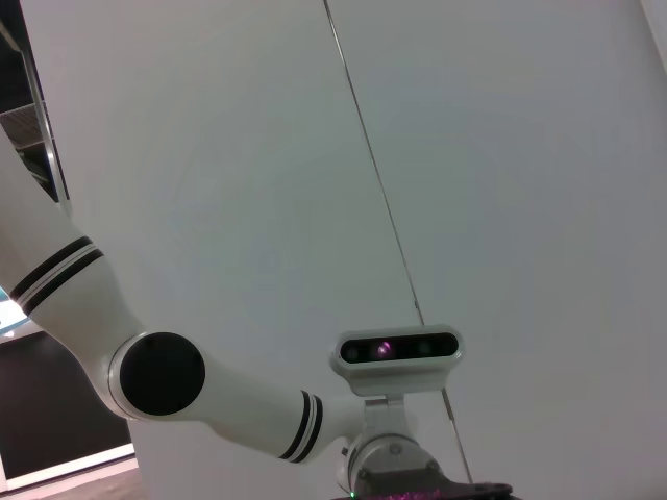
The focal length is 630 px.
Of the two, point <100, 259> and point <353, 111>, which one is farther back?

point <353, 111>

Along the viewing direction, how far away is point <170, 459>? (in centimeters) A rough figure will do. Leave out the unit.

86

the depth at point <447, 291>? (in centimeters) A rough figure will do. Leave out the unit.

89

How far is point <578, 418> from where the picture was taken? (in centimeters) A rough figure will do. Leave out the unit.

87

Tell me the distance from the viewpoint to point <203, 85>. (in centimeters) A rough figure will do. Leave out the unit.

90

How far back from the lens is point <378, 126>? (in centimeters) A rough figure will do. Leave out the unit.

90

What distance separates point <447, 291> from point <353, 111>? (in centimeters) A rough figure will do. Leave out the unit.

29

